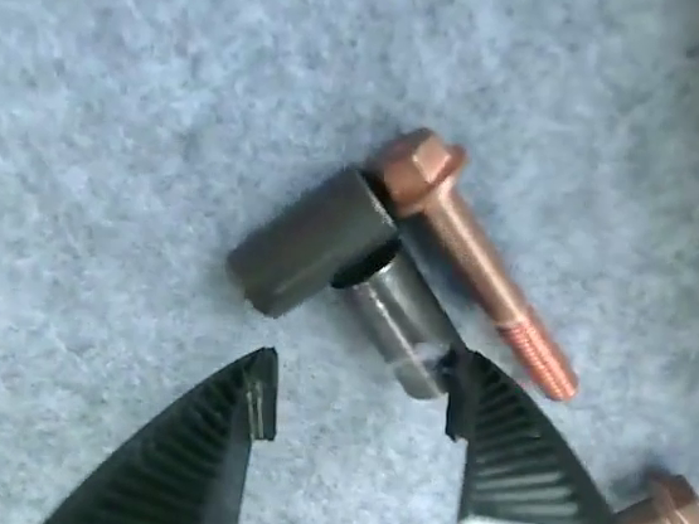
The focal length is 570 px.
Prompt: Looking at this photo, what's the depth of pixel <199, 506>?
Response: 8.3 centimetres

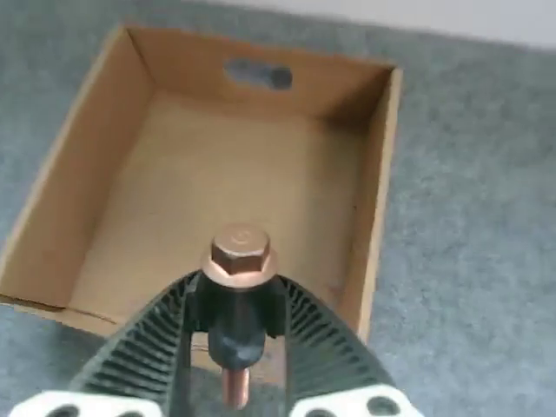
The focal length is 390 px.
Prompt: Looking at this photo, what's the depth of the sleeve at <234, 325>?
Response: 11.3 centimetres

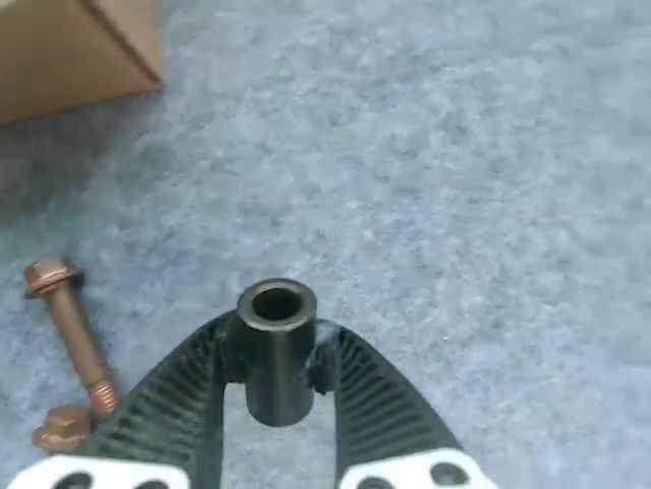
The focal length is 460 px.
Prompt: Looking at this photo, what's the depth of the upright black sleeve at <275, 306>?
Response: 11.5 centimetres

